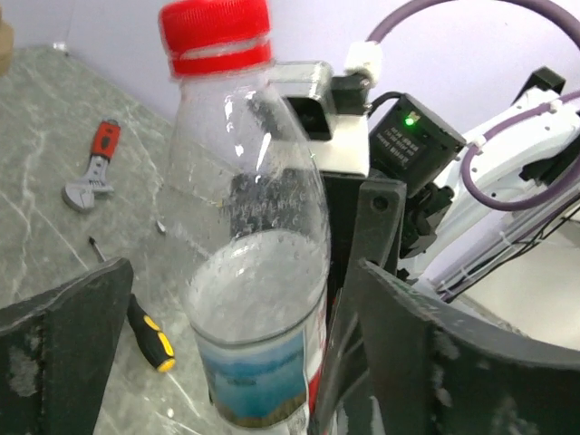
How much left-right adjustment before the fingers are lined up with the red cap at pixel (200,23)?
Left by 8 millimetres
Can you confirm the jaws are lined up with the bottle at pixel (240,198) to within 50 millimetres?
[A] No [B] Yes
[B]
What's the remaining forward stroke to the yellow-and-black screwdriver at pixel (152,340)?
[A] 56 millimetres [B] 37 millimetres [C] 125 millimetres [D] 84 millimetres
[D]
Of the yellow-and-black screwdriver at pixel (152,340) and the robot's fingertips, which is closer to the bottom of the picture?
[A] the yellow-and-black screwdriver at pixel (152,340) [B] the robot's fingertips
[A]
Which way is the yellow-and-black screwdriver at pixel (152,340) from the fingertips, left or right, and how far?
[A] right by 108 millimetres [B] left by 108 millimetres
[B]
